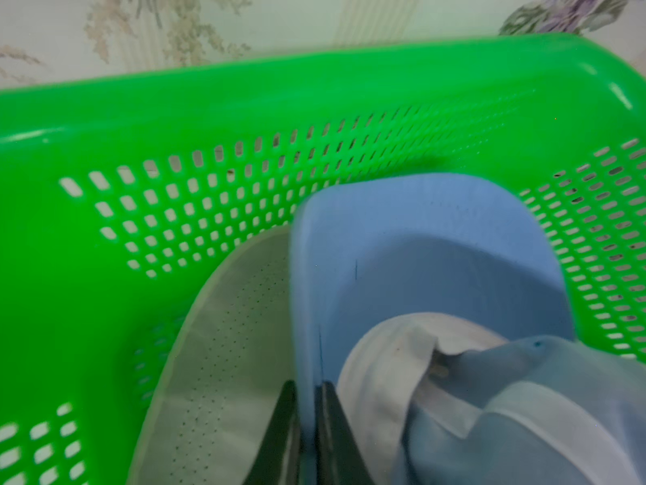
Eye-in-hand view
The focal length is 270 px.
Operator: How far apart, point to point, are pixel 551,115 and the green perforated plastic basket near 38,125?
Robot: roughly 25.1 cm
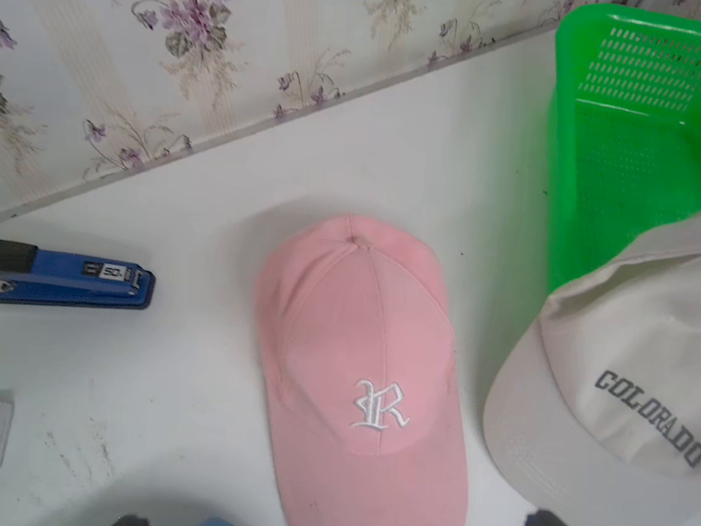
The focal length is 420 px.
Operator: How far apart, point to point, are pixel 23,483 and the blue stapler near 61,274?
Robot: roughly 16.2 cm
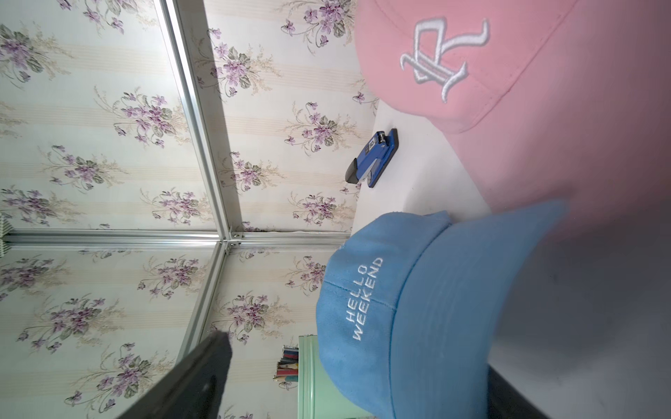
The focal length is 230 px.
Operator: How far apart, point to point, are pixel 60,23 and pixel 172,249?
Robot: roughly 50.2 cm
